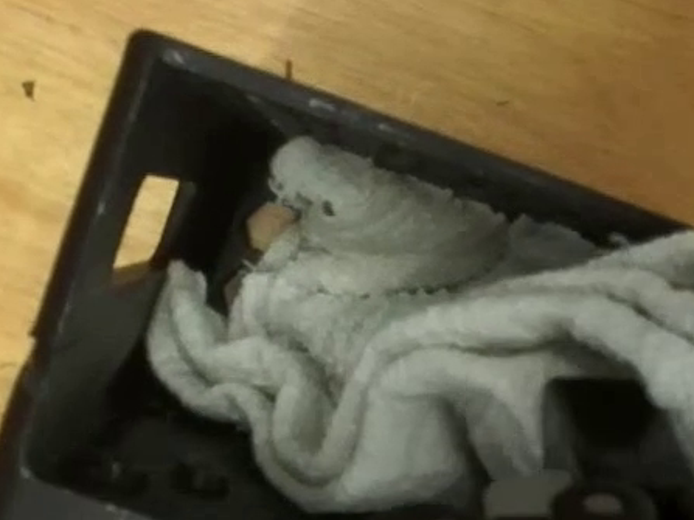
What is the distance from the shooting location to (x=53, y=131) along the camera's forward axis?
302 mm

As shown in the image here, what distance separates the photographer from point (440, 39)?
300mm

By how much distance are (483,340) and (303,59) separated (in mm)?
140

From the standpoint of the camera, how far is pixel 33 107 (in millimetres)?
302

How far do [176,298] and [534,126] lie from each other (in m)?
0.111

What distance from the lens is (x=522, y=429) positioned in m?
0.169

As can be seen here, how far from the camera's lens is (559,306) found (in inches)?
6.76

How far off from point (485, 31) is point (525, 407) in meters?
0.153

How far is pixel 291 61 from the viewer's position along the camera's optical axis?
0.986 ft

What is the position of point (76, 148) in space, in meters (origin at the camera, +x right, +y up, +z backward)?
(-0.070, 0.029, -0.302)

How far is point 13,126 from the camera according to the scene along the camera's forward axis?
30.2cm

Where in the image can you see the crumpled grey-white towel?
(393, 340)

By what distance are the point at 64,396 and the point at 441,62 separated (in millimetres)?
156

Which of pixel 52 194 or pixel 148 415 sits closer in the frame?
pixel 148 415

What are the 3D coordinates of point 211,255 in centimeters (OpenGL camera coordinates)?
(-3.4, 0.1, -28.8)

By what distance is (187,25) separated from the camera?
0.985 feet

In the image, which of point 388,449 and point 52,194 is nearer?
point 388,449
